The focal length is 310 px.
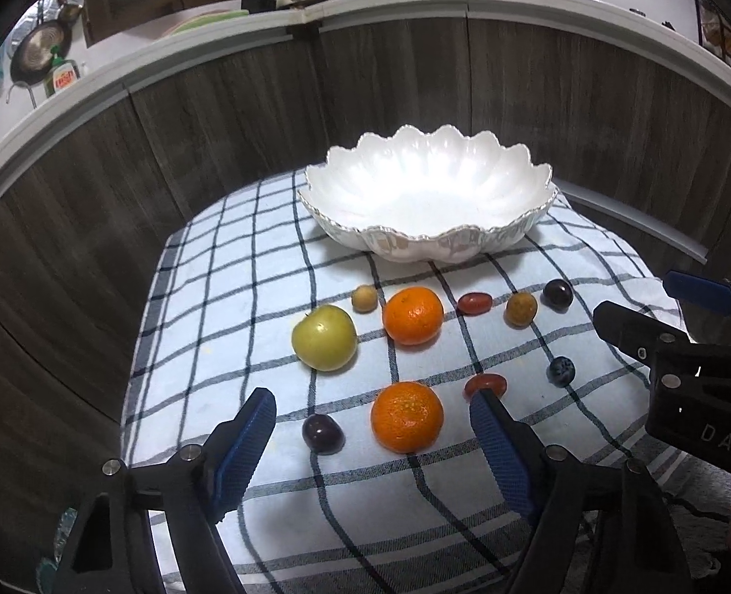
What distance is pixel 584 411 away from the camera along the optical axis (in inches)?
6.52

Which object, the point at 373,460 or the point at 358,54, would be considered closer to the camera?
the point at 373,460

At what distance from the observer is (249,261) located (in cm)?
34.3

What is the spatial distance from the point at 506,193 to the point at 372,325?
24.4cm

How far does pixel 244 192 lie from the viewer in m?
0.484

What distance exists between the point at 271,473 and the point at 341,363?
95mm

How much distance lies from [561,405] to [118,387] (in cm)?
70.0

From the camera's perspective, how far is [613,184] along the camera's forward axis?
16.18 inches

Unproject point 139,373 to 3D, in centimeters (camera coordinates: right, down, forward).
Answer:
(-23.4, 7.6, 24.3)

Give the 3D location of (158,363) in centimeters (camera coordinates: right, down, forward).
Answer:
(-21.2, 6.5, 25.4)

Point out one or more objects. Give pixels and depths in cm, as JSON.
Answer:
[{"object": "dark grape", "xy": [321, 434], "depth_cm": 17.5}, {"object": "blueberry", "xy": [561, 371], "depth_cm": 18.2}, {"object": "checked cloth", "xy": [218, 350], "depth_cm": 25.7}, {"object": "white scalloped bowl", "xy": [427, 206], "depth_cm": 35.8}, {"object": "green apple", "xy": [323, 338], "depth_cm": 20.5}]

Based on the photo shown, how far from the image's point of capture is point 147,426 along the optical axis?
0.669 feet

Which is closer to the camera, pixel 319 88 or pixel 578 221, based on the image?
pixel 578 221

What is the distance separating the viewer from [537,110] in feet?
1.371

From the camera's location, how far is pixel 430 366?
22.0cm

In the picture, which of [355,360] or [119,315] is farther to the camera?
[119,315]

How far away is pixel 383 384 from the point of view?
0.703 feet

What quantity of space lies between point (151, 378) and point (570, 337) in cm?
38.9
